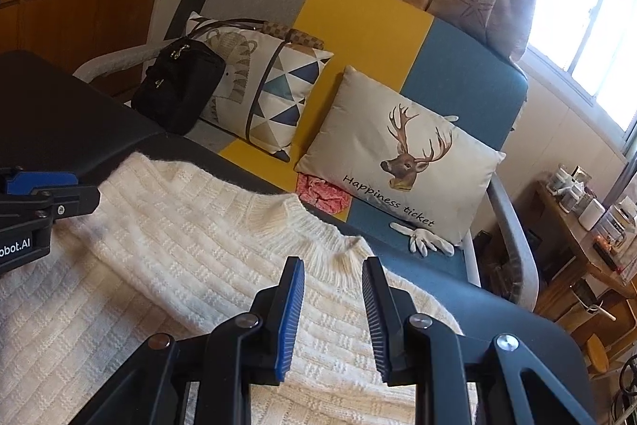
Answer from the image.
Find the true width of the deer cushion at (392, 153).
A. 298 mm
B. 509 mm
A
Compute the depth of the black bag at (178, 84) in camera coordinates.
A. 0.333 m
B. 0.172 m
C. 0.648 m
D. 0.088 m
C
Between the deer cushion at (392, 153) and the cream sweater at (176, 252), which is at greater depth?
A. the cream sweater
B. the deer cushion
B
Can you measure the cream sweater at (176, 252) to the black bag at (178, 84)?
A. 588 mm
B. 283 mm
A
